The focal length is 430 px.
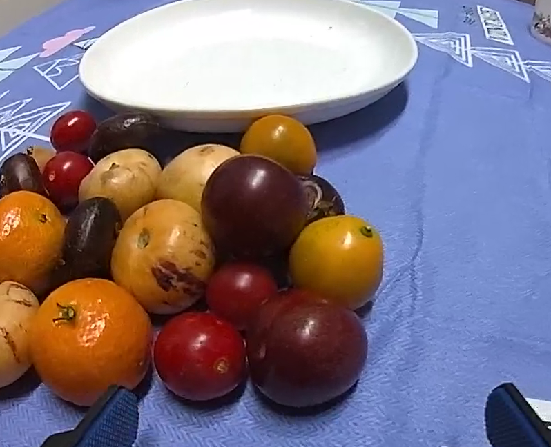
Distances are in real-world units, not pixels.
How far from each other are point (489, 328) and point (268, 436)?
0.339ft

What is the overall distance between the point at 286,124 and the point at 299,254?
81mm

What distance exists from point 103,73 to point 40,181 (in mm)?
138

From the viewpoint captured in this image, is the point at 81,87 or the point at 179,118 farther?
the point at 81,87

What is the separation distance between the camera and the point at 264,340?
0.130 meters

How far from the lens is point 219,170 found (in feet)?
0.524

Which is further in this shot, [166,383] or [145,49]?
[145,49]

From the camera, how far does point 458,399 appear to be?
139 millimetres

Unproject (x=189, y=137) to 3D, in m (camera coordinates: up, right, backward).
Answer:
(0.054, -0.054, -0.260)

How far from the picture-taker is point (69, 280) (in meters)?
0.152

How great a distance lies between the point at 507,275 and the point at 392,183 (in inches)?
3.20

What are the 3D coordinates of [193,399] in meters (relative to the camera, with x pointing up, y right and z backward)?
(-0.058, -0.028, -0.131)

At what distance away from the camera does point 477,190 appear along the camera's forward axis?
22.7 centimetres

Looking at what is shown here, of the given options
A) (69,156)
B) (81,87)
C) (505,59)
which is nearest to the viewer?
(69,156)

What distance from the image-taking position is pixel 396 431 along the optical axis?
0.430ft

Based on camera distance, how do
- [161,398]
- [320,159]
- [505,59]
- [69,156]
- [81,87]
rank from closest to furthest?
[161,398]
[69,156]
[320,159]
[81,87]
[505,59]

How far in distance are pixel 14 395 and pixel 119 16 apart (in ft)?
1.614

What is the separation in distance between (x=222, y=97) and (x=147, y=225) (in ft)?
0.508

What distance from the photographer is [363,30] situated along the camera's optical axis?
1.154ft

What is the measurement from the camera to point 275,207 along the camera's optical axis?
0.497 feet

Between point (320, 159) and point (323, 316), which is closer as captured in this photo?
point (323, 316)

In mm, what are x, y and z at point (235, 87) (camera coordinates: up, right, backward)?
(99, -30, -297)

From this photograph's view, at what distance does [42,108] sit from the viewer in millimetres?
311
